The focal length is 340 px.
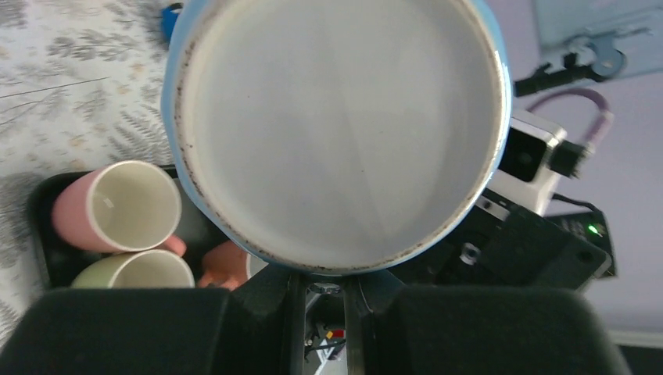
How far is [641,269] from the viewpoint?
0.692m

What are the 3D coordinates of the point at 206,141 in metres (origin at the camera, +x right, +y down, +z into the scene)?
(-0.028, -0.011, 0.075)

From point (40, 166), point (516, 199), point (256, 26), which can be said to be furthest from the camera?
point (40, 166)

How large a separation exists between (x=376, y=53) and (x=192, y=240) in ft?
1.468

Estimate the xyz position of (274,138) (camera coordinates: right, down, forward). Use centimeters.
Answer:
(-1.3, -1.2, 7.5)

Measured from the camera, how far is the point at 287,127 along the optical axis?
0.074 m

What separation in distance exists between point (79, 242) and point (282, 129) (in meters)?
0.306

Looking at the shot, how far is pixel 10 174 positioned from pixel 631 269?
1020mm

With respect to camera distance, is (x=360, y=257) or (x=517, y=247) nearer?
(x=360, y=257)

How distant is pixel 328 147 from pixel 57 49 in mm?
425

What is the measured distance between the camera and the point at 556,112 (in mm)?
669

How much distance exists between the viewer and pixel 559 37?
1.353 ft

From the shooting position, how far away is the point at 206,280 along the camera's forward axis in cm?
43.5

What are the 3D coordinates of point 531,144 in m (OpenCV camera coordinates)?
(0.134, -0.032, 0.225)

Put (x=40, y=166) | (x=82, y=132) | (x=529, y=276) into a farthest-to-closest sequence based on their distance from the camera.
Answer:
(x=82, y=132)
(x=40, y=166)
(x=529, y=276)

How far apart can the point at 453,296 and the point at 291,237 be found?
5.4 centimetres

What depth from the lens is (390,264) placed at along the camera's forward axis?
0.087 meters

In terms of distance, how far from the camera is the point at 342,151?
0.249 ft

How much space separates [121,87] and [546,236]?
0.467m

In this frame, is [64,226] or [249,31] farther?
[64,226]

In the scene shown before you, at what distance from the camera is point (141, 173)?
31.6 cm

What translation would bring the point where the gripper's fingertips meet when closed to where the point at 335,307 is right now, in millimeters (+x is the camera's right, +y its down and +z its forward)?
(7, 212, 516)

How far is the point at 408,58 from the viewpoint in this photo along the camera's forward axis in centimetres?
6.9

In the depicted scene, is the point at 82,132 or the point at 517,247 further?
the point at 82,132

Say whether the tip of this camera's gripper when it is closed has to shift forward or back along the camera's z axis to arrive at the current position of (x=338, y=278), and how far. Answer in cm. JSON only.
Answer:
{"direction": "back", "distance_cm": 5.5}

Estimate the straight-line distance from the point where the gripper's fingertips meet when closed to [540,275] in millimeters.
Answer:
152

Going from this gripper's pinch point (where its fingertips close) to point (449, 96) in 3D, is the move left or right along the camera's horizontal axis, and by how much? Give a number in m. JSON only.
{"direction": "right", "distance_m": 0.028}
